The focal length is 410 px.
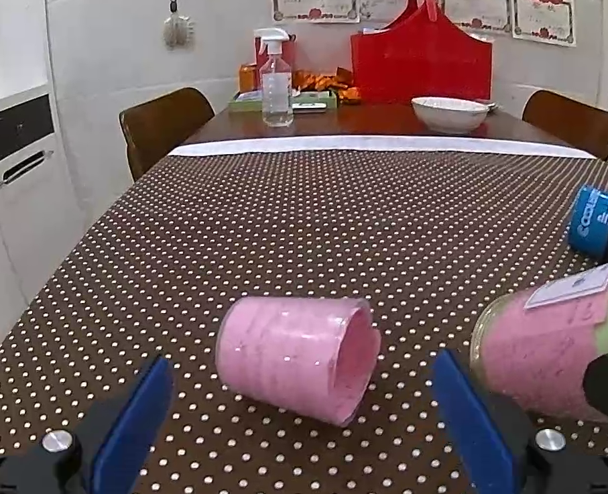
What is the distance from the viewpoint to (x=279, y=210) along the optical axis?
0.46 m

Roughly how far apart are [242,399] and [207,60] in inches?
50.78

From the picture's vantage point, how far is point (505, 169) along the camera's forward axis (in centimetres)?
58.9

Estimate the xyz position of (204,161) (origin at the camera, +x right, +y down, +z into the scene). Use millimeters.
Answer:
(-163, -141, 656)

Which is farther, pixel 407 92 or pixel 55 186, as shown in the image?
pixel 55 186

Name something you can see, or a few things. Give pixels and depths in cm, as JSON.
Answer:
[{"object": "pink roll", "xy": [299, 360], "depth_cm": 18.9}]

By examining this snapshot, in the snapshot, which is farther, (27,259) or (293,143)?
(27,259)

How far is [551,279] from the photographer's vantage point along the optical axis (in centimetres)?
32.2

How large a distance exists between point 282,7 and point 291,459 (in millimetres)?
1332

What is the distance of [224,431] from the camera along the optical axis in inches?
8.17

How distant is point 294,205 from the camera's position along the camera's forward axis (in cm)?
47.5

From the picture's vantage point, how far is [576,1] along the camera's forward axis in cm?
110.5

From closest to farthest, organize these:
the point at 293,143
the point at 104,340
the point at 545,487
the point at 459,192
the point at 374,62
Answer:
1. the point at 545,487
2. the point at 104,340
3. the point at 459,192
4. the point at 293,143
5. the point at 374,62

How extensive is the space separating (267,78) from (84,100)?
2.882 feet

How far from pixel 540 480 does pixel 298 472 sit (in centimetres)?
14.8

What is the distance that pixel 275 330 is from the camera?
0.20m

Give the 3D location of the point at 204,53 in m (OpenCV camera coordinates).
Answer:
(-0.333, -0.649, 1.249)

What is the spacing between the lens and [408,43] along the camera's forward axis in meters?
1.06
